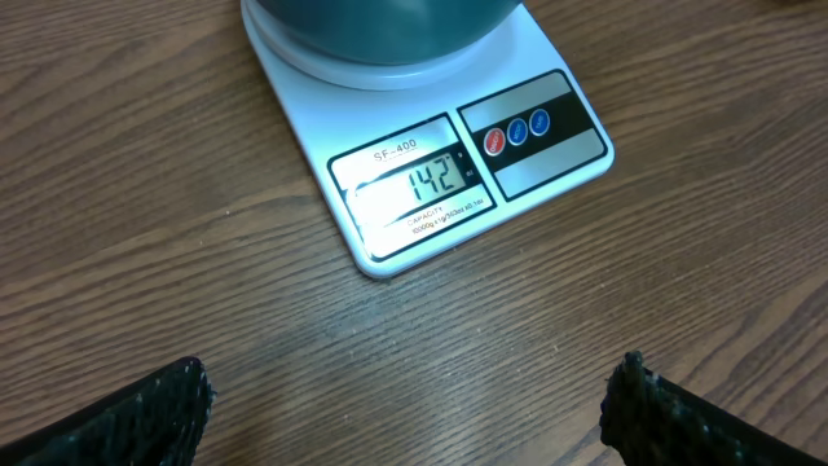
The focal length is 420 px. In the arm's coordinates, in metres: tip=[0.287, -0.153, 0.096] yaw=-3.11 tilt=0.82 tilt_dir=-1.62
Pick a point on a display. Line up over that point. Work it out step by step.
Display: pixel (386, 198)
Going straight down, the gripper lands at: (392, 386)
Error right in the picture ≈ -0.007 m
Error up in the picture ≈ 0.084 m
Picture right, in the arm's axes = (cos(yaw), sin(yaw)) = (cos(-3.11), sin(-3.11)) = (-1.000, -0.032)
Picture up, in the arm's axes = (-sin(yaw), cos(yaw)) = (0.032, -1.000)
Move = error right · picture right + error up · picture up = -0.007 · (-1.000, -0.032) + 0.084 · (0.032, -1.000) = (0.010, -0.084) m
Goal = tip + move = (0.287, -0.153) + (0.010, -0.084) = (0.297, -0.237) m
Length of the move = √(0.010² + (-0.084)²) = 0.085 m
Lined up before the move (within 0.02 m)? 0.085 ≥ 0.02, so no
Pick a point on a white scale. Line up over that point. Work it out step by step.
White scale: pixel (449, 140)
Going straight down, the gripper lands at: (392, 386)
Error right in the picture ≈ 0.024 m
Error up in the picture ≈ 0.117 m
Picture right, in the arm's axes = (cos(yaw), sin(yaw)) = (cos(-3.11), sin(-3.11)) = (-1.000, -0.032)
Picture up, in the arm's axes = (-sin(yaw), cos(yaw)) = (0.032, -1.000)
Move = error right · picture right + error up · picture up = 0.024 · (-1.000, -0.032) + 0.117 · (0.032, -1.000) = (-0.020, -0.118) m
Goal = tip + move = (0.287, -0.153) + (-0.020, -0.118) = (0.267, -0.271) m
Length of the move = √((-0.020)² + (-0.118)²) = 0.120 m
Lined up before the move (within 0.02 m)? 0.120 ≥ 0.02, so no
